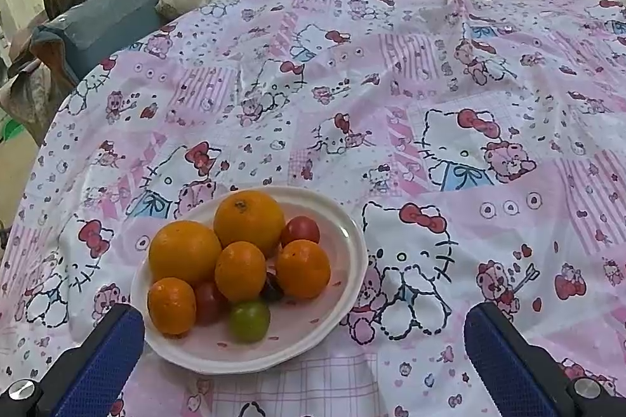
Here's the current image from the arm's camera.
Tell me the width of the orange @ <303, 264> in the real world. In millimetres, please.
around 41 millimetres
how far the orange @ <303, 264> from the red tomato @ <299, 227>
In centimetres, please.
around 5.1 centimetres
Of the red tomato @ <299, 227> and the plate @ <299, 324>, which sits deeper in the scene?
the red tomato
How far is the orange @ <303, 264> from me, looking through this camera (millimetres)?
around 287 millimetres
